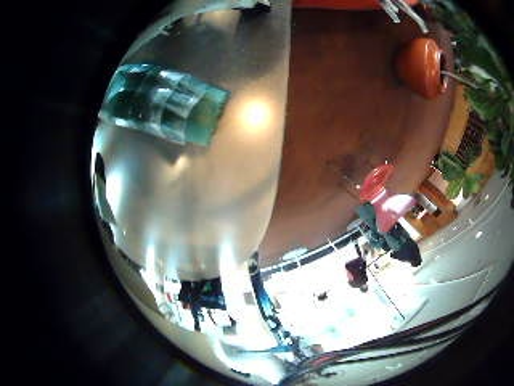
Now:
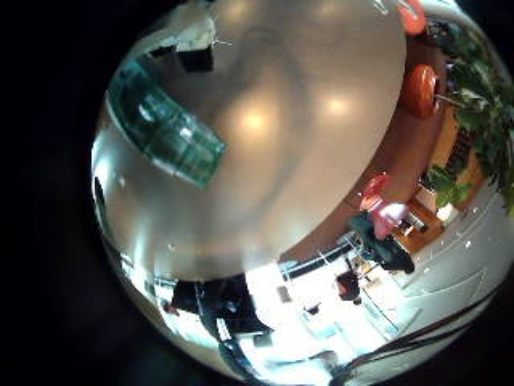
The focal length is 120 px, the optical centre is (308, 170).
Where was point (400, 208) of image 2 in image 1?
[405, 201]
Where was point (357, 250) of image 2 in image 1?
[367, 236]
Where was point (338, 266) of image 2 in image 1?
[347, 252]
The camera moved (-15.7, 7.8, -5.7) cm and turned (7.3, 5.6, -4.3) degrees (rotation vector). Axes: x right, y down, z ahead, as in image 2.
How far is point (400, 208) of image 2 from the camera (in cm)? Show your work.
In image 1: (405, 201)
Lens distortion: too large to triangulate
Depth: about 106.8 cm
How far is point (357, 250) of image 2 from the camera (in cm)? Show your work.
In image 1: (367, 236)
Lens distortion: too large to triangulate
Depth: about 281.0 cm
